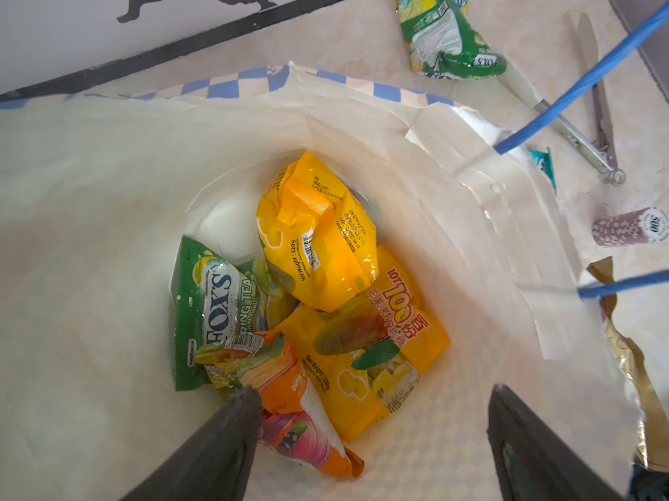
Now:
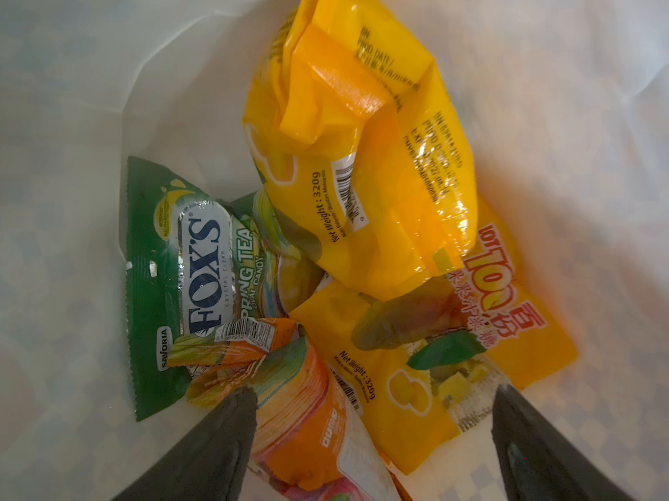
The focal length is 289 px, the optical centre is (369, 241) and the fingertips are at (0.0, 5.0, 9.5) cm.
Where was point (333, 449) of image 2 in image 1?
[298, 393]
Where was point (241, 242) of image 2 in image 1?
[244, 288]
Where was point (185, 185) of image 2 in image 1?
[212, 254]
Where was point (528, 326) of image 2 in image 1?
[421, 328]
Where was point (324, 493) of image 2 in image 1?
[292, 419]
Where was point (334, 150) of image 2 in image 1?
[302, 228]
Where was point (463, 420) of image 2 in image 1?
[390, 404]
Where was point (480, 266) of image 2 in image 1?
[393, 295]
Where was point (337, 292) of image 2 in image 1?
[304, 313]
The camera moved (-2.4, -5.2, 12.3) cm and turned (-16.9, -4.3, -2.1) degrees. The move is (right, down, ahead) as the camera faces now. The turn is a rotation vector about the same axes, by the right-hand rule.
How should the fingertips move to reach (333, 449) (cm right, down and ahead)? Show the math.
Match in image 1: (298, 393)
Lens distortion: small
Corrected for the turn = (298, 393) rotated by (16.9, 4.3, 2.1) degrees = (323, 293)
Disparity in y = 293 − 449 = -156 px
Pixels from centre = 293 − 241 = 52 px
Depth = (focal length × move down − pixels from centre × move ahead) ÷ disparity = (289 × (-5.2) − 52 × 12.3) ÷ (-156) = (-1502.8 − 639.6) ÷ (-156) = -2142.4 ÷ (-156) = 13.7 cm
Right of the camera ≈ -1.7 cm
Down from the camera ≈ 9.3 cm
From the fingertips = (right, down, depth) − fingertips = (-1.7, 9.3, 13.7) − (0.0, 5.0, 9.5) = (-1.7, 4.3, 4.2) cm
Would closing now pinch that exact spot? no
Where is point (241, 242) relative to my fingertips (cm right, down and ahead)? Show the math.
Match in image 1: (244, 288)
Lens distortion: small, but non-square pixels can throw off triangulation
Estimated depth ≈ 19.7 cm
Right of the camera = (x − centre x) × depth ÷ focal length = (241 − 369) × 19.7 ÷ 289 = -8.7 cm
Down from the camera = (y − centre y) × depth ÷ focal length = (242 − 241) × 19.7 ÷ 289 = 0.1 cm
From the fingertips = (right, down, depth) − fingertips = (-8.7, 0.1, 19.7) − (0.0, 5.0, 9.5) = (-8.7, -4.9, 10.2) cm
Would closing now pinch that exact spot? no
